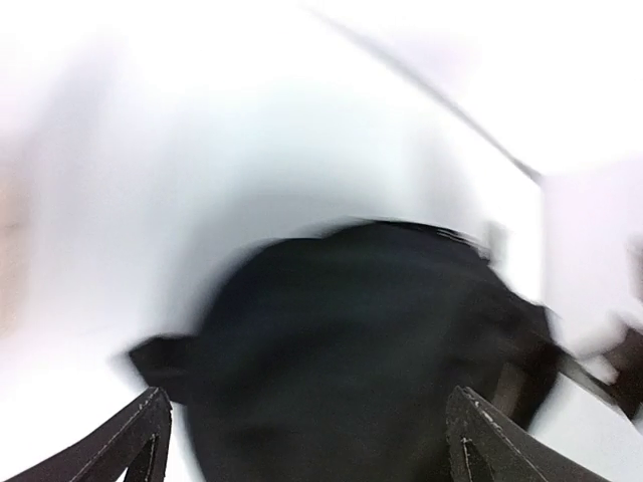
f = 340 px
Work out how far the point at 447,88 is from the point at 177,190. Measure in millimeters. Roughly is fine. Answer: Approximately 468mm.
How far off is the point at 447,88 from whoever took this picture? Measure in millimeters. Roughly is fine. Answer: Its depth is about 507mm.
Depth to the point at 296,366, please. Measure in millimeters. Roughly is fine. Answer: Looks like 209mm.
Which is farther from the spot the photo was taken from, the point at 178,296 or the point at 524,118? Answer: Probably the point at 524,118.
What's the distance to the point at 182,328 from the camera position? Measure in millimeters. Roughly is fine. Answer: Its depth is about 240mm.
